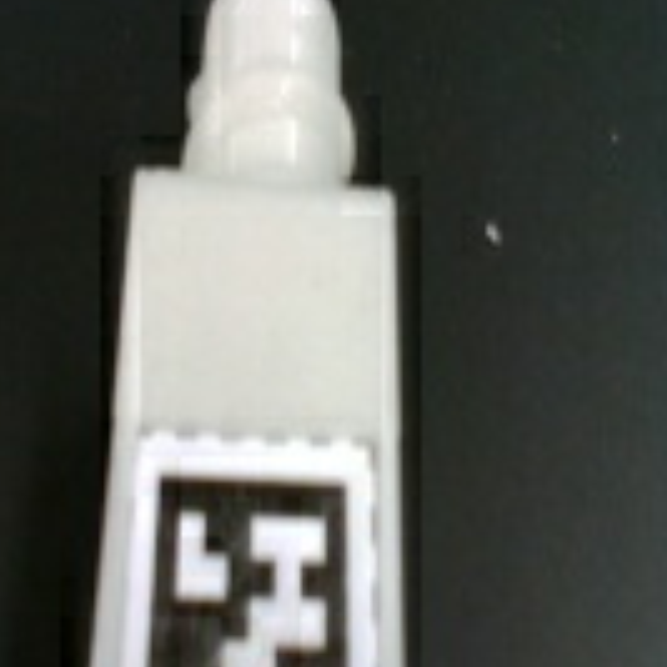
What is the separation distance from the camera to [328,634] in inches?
3.01

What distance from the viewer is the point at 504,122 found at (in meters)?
0.14

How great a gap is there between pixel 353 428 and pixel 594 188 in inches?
2.71

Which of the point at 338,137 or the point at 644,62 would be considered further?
the point at 644,62

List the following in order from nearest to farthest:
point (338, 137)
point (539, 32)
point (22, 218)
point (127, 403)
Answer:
point (127, 403) → point (338, 137) → point (22, 218) → point (539, 32)

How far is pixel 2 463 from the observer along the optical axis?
0.11 meters

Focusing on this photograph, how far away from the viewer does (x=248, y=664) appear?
0.07 meters

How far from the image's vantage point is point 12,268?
0.397 feet

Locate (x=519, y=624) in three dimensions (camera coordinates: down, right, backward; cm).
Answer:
(2.3, 2.6, -11.1)

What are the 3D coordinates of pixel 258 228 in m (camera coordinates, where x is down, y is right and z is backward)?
(-0.007, -0.009, -0.090)

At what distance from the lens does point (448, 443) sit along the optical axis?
11.9cm

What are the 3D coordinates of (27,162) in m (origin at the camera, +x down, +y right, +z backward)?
(-0.015, -0.049, -0.127)

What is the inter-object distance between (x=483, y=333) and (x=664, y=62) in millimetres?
49

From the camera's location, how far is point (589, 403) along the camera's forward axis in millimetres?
122

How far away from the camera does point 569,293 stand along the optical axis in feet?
0.42

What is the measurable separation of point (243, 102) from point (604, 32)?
0.08m

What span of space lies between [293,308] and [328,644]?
0.87 inches

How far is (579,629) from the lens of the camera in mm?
112

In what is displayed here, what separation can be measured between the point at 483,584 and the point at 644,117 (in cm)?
5.9

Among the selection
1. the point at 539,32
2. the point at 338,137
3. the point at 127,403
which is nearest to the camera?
the point at 127,403

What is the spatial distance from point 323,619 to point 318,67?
46 mm

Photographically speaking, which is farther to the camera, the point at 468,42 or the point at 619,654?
the point at 468,42
